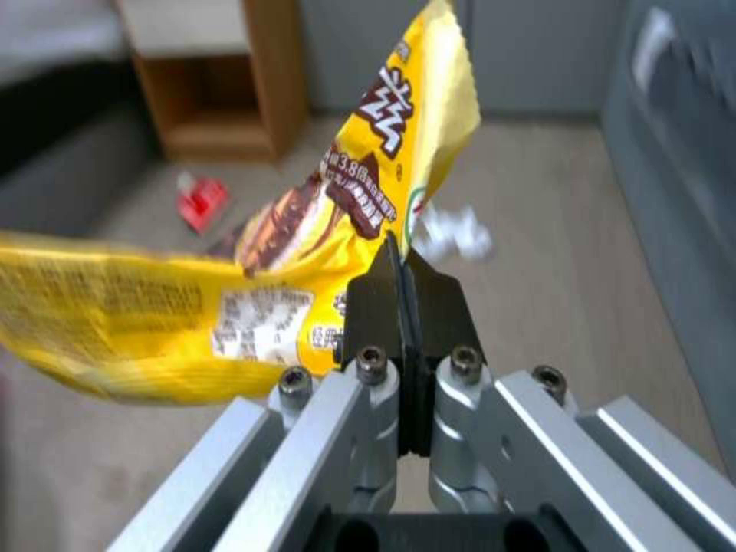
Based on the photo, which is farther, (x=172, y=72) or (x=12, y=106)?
(x=172, y=72)

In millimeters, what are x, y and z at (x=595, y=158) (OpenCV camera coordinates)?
(641, -254, 1043)

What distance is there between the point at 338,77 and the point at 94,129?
75.8cm

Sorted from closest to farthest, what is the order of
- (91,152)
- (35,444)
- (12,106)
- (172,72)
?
(35,444) → (12,106) → (91,152) → (172,72)

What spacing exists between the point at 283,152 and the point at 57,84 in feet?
1.916

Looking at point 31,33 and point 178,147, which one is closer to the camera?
point 31,33

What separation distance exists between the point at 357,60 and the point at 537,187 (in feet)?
2.246

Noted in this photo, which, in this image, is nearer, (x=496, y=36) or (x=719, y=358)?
(x=719, y=358)

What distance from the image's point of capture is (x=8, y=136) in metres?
0.836

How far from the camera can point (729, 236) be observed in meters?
0.463

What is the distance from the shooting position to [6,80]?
2.670 feet

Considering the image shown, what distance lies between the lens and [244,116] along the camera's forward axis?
131.1cm

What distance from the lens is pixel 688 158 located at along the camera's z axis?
1.834 ft

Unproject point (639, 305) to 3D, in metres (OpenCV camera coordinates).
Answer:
(0.514, 0.039, 0.698)

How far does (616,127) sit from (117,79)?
1.444 metres

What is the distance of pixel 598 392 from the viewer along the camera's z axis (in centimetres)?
59.3

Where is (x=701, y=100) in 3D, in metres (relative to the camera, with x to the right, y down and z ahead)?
(0.490, -0.196, 0.540)

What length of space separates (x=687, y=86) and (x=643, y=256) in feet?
0.952

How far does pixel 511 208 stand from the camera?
926 mm

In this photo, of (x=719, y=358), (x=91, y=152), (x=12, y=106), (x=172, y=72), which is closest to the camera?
(x=719, y=358)

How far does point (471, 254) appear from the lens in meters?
0.828

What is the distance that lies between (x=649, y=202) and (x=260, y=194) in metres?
0.972

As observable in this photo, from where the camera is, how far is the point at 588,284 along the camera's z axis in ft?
2.448
